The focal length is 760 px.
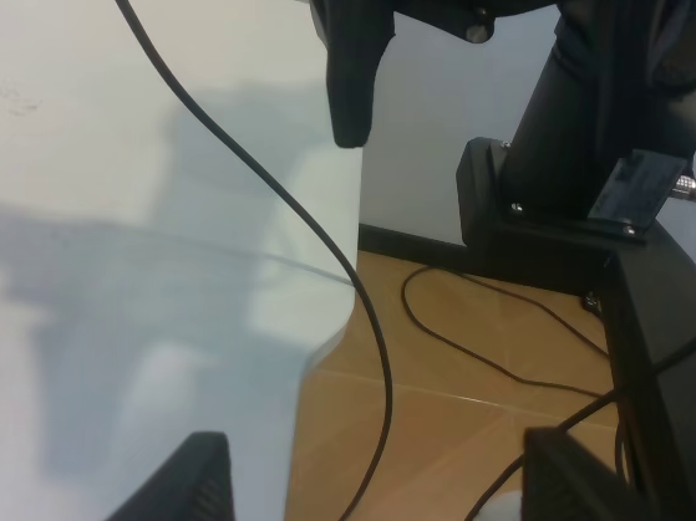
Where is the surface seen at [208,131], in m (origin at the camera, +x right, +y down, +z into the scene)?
(-0.089, -0.083, 0.485)

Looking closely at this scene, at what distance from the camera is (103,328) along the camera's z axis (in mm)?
354

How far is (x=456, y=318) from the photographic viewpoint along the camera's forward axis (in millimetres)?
1634

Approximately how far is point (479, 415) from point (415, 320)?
0.241 metres

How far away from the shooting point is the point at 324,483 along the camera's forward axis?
124.3 cm

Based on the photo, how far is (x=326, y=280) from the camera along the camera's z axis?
16.09 inches

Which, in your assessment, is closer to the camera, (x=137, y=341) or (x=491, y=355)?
(x=137, y=341)

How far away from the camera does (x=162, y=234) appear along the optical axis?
1.343ft

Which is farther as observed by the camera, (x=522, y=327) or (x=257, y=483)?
(x=522, y=327)

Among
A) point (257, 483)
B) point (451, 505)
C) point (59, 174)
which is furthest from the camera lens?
point (451, 505)

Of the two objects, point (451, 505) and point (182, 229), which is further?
point (451, 505)

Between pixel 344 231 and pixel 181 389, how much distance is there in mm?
149

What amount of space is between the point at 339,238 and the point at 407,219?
1.254m

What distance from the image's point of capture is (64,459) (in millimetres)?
302

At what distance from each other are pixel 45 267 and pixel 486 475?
112.1 centimetres

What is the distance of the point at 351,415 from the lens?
1.342 meters

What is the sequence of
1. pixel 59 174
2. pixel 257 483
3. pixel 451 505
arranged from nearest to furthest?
pixel 257 483 < pixel 59 174 < pixel 451 505

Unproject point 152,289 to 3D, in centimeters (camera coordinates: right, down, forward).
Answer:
(-9.8, 1.4, 37.8)

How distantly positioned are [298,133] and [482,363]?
1107mm

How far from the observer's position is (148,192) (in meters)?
0.432

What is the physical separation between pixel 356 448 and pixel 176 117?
3.015 ft

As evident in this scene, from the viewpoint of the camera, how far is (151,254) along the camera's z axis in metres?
0.396

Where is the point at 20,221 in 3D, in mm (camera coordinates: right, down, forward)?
(-170, -20, 394)
